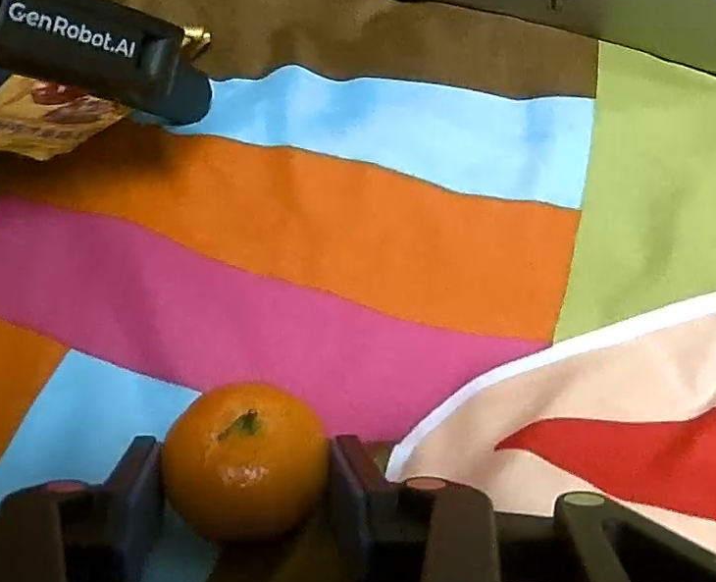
**Question:** how far away is the point at (632,199) from the camera in this shot
[a] 36.4 cm
[b] 20.8 cm
**Answer:** [b]

**Question:** Please report the distance between the lens and the point at (498,165).
[a] 21.3 cm
[b] 5.2 cm
[c] 13.4 cm
[d] 8.4 cm
**Answer:** [a]

**Question:** Is the point at (424,162) in excess of 30 cm from the lens?
[a] No
[b] Yes
**Answer:** [a]

**Question:** Camera-to-point at (33,166) range?
[a] 5.7 cm
[b] 11.0 cm
[c] 21.4 cm
**Answer:** [c]

**Question:** Determine the distance from the point at (498,165) to the point at (599,308).
[a] 5.2 cm
[b] 8.6 cm
**Answer:** [a]

**Question:** How far is the point at (424,162) to the point at (491,146)?
[a] 9.0 cm
[b] 18.0 cm
[c] 4.5 cm
[d] 2.2 cm
**Answer:** [d]

